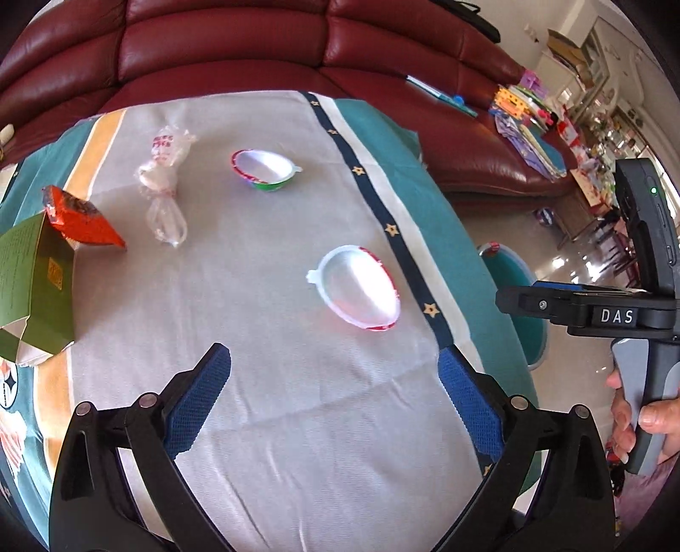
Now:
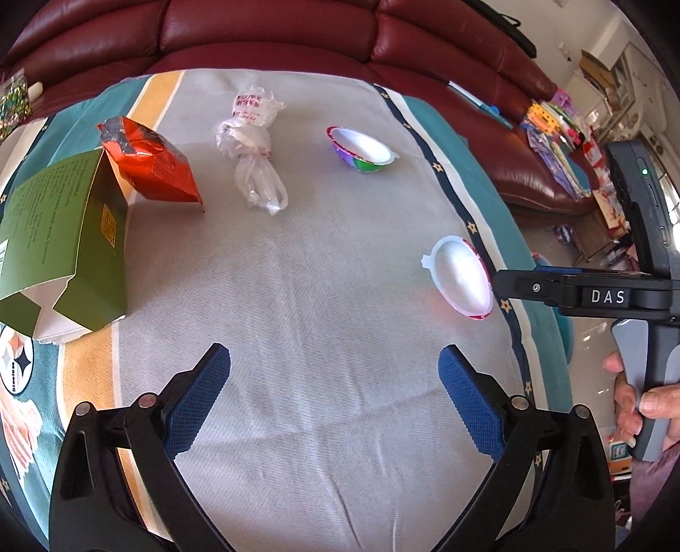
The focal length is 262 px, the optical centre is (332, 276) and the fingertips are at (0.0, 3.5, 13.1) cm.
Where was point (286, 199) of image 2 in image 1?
[186, 233]
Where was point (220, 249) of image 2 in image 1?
[137, 282]
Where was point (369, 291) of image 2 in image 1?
[259, 309]
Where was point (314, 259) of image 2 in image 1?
[209, 284]
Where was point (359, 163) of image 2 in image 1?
[257, 185]
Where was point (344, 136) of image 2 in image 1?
[249, 158]
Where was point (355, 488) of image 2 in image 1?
[251, 490]
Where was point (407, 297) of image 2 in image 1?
[299, 313]
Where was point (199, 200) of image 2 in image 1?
[120, 242]
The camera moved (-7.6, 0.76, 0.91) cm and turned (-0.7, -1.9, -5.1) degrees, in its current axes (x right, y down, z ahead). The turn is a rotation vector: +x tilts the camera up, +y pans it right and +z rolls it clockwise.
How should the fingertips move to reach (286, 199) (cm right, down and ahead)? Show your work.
Match in image 1: (186, 233)
Lens distortion: too large to triangulate
Depth by eye ≈ 18.2 cm
Right of the camera ≈ -3.3 cm
Down from the camera ≈ -5.6 cm
From the fingertips = (right, down, depth) − fingertips = (-3.3, -5.6, 18.2) − (0.0, 3.5, 13.1) = (-3.3, -9.1, 5.1) cm
Between the fingers? no
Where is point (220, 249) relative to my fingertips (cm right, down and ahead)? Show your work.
Match in image 1: (137, 282)
Lens distortion: too large to triangulate
Depth by eye ≈ 16.2 cm
Right of the camera ≈ -7.4 cm
Down from the camera ≈ -1.8 cm
From the fingertips = (right, down, depth) − fingertips = (-7.4, -1.8, 16.2) − (0.0, 3.5, 13.1) = (-7.4, -5.3, 3.1) cm
Between the fingers? no
